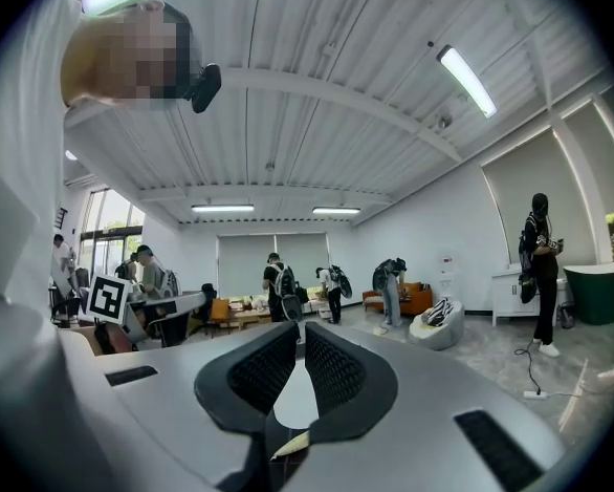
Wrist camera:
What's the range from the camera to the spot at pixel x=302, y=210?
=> Maybe 4.094m.
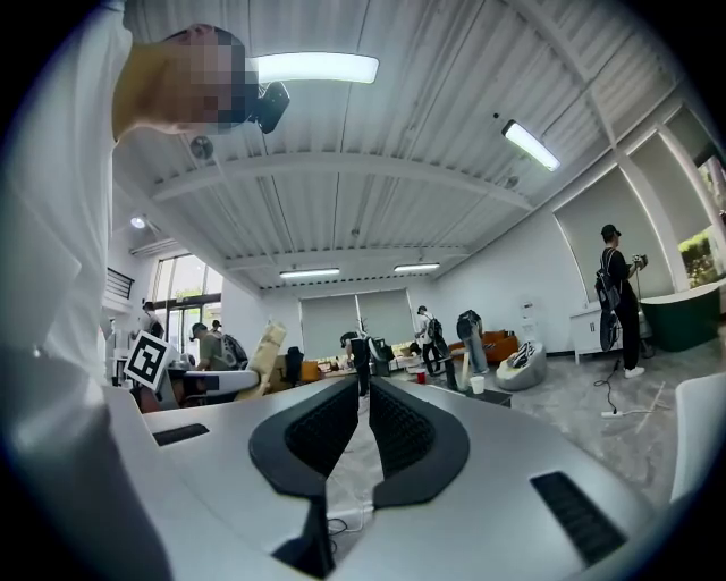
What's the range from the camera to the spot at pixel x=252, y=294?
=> Maybe 4.067m.
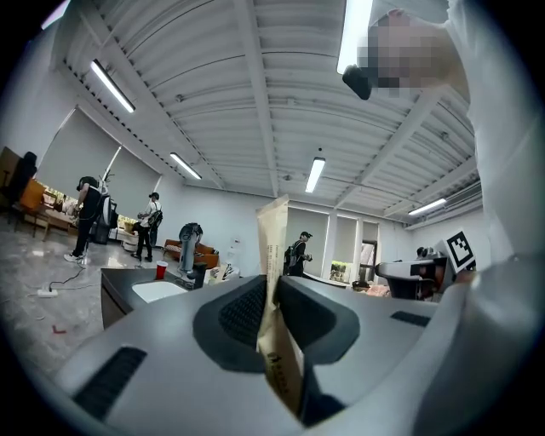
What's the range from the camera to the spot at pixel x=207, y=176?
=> Maybe 3.822m.
